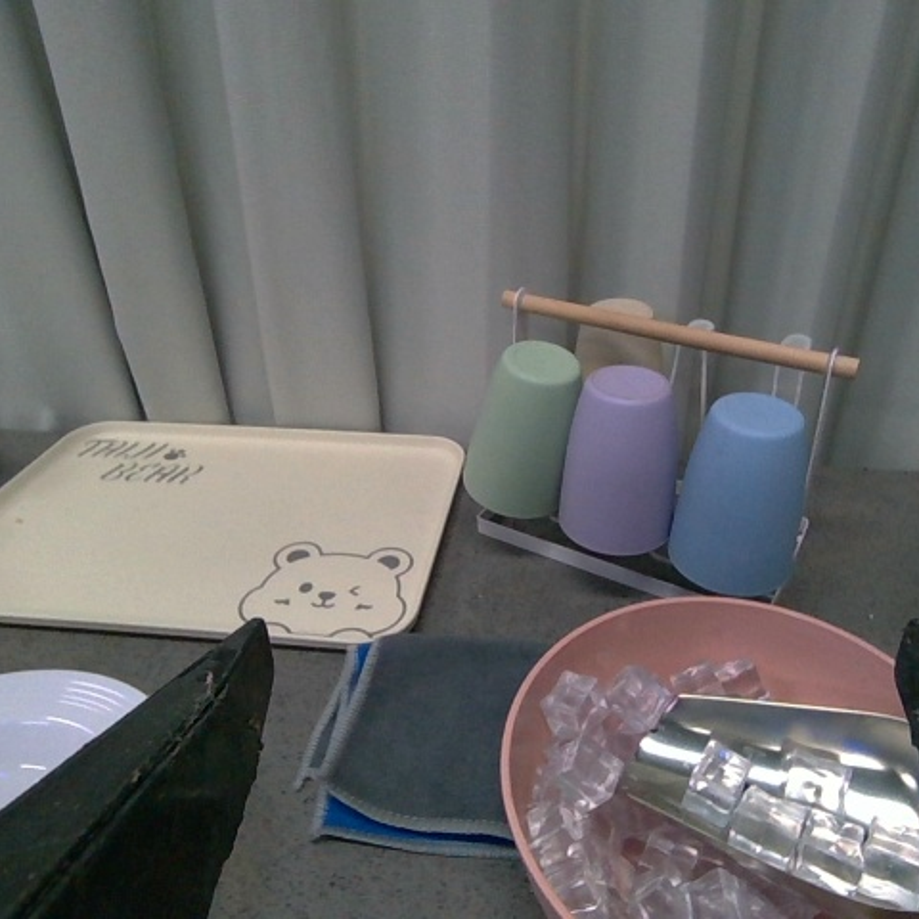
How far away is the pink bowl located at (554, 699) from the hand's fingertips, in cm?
26.8 centimetres
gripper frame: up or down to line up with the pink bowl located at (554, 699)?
down
